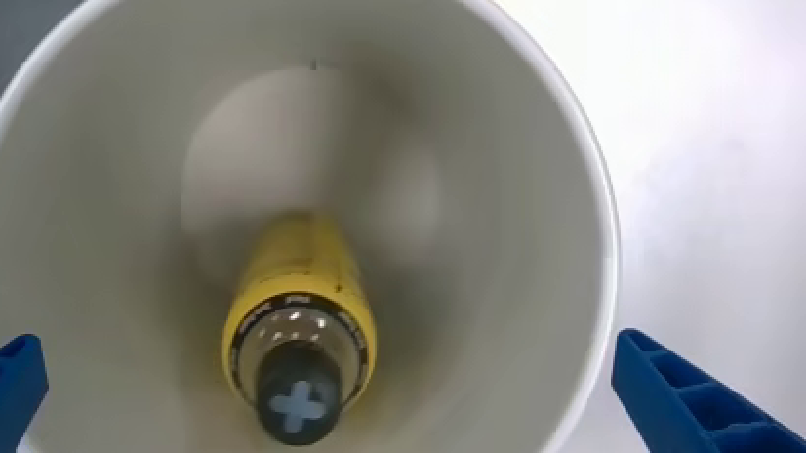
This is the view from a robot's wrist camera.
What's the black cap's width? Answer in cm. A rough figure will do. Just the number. 3
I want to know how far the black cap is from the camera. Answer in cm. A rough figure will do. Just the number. 25
